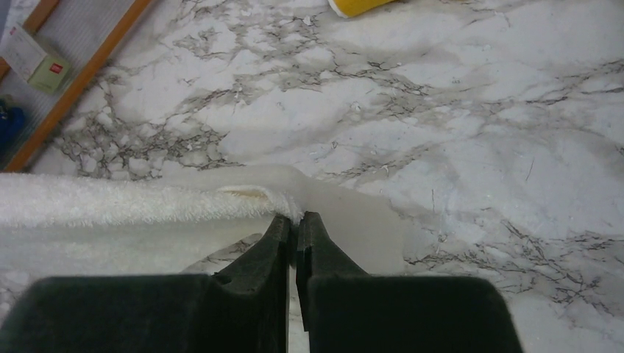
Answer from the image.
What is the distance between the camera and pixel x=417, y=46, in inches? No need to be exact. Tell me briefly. It's about 12 in away.
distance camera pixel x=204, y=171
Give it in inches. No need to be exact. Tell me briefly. That's 15 in.
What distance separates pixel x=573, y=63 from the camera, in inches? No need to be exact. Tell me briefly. Estimated at 11 in.
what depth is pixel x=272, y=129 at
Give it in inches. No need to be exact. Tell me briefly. Maybe 14 in.
